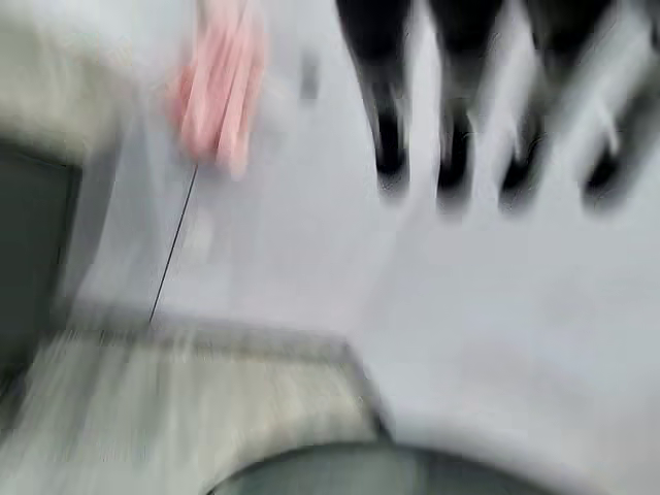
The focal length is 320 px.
> point (631, 126) vs point (560, 21), which is further away
Point (631, 126)
> what is distance of point (372, 439) to the camera
24.8 cm
> what is distance of point (447, 88) to the camera
6.5 cm
